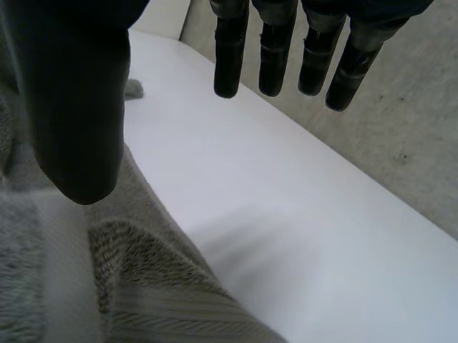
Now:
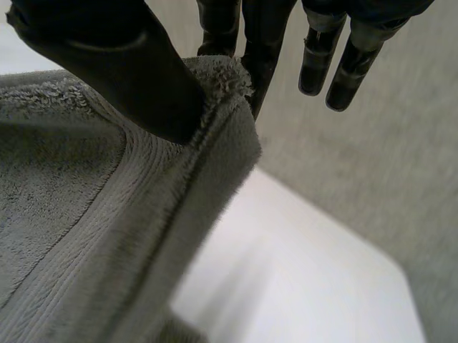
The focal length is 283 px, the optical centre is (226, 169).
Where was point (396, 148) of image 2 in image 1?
out of view
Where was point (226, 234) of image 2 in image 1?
[363, 275]
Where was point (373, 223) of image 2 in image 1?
out of view
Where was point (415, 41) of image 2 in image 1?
out of view
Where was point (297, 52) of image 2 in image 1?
out of view
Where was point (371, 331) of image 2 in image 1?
out of view
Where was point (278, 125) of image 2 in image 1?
[426, 140]
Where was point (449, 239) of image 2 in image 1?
out of view
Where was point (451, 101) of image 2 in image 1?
out of view
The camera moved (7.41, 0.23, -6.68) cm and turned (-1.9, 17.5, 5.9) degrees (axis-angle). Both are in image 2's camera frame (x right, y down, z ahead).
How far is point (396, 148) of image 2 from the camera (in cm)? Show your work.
Same point in image 1: out of view, so can't triangulate
Estimated depth: about 62.0 cm
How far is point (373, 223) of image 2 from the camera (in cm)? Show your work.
Same point in image 1: out of view, so can't triangulate
Estimated depth: about 67.4 cm
